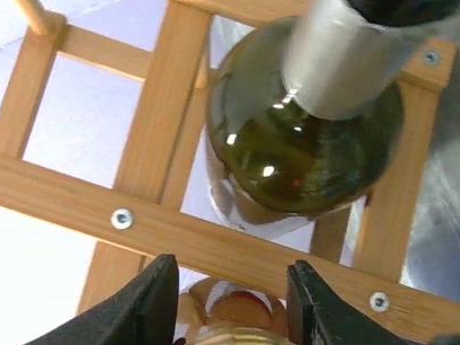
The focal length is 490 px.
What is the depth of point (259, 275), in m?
0.185
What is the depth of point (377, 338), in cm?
8.4
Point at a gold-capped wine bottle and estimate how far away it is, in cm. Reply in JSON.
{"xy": [303, 121], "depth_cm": 14.4}
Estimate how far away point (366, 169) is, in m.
0.165
